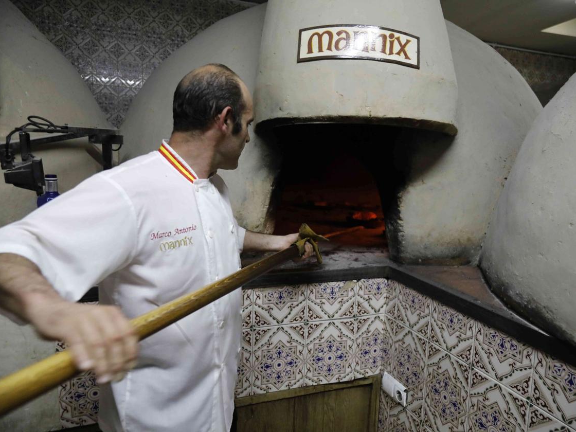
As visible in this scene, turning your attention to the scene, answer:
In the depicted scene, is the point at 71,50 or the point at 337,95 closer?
the point at 337,95

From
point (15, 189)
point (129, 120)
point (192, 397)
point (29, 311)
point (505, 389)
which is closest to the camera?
point (29, 311)

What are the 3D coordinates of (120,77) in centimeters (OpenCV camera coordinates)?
(-125, -102, 289)

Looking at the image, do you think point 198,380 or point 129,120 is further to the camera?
point 129,120

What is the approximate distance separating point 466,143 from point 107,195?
68.0 inches

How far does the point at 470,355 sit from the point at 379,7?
142 centimetres

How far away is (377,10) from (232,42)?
951 mm

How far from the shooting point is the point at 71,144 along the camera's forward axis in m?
2.16

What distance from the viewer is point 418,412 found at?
1828mm

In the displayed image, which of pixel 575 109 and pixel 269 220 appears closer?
pixel 575 109

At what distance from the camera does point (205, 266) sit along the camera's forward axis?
1.12m

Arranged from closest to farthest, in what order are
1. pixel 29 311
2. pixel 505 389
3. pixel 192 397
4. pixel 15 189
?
pixel 29 311, pixel 192 397, pixel 505 389, pixel 15 189

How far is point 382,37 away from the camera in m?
1.54

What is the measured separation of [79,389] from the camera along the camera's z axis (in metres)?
1.63

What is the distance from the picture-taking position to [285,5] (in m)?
1.65

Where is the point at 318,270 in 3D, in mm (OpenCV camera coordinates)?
(147, 263, 1867)

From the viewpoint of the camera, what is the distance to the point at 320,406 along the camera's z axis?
207 centimetres

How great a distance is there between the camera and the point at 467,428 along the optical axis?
1542 millimetres

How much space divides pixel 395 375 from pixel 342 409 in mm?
360

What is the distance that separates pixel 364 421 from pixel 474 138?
1.66m

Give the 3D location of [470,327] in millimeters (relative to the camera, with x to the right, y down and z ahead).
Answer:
(709, 432, 1506)

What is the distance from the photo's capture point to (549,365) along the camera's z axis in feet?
3.99

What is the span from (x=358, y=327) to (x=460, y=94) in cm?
132
